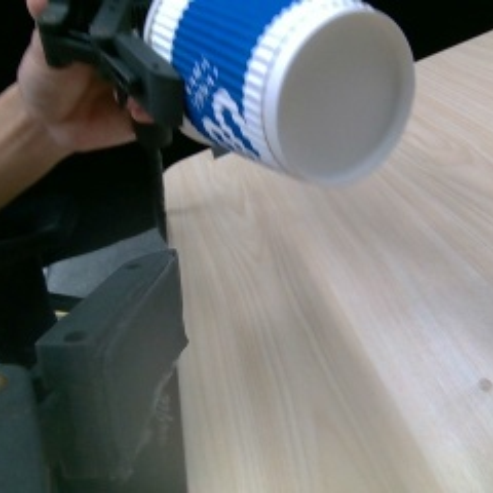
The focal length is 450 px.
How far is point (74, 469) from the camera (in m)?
0.066
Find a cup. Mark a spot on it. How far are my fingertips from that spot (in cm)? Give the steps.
Where the fingertips would meet: at (346, 272), depth ≈ 11.2 cm
Cup: at (294, 68), depth ≈ 12.7 cm
Ahead = object depth − fingertip depth = 12.7 − 11.2 = 1.5 cm
Right of the fingertips ≈ -1.4 cm
Down from the fingertips ≈ -5.7 cm
Straight-line distance = √(ahead² + right² + down²) = √(1.5² + (-1.4)² + (-5.7)²) = 6.1 cm
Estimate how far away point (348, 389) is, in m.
0.230
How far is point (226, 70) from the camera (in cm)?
14.1
